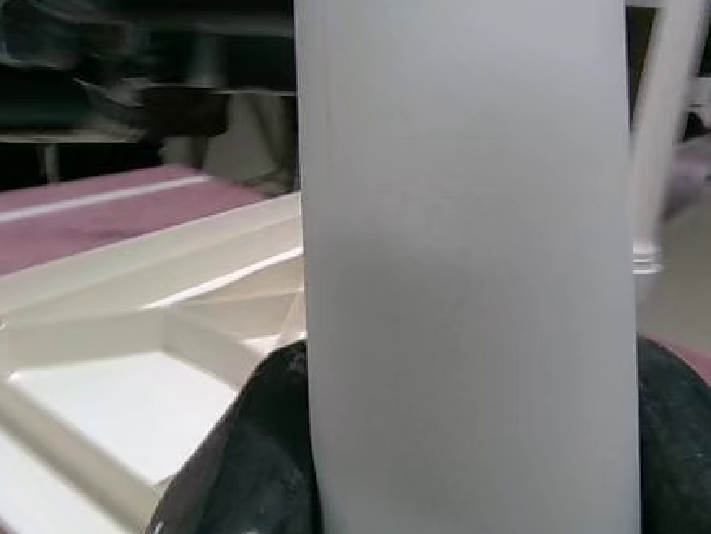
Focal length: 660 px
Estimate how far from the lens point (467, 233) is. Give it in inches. Around 2.3in
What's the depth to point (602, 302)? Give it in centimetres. Around 5.9cm
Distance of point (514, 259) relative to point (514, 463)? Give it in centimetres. Around 1.8cm
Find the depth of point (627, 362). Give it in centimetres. Around 6.2cm
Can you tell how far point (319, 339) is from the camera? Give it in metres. Around 0.062m
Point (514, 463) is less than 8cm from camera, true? Yes
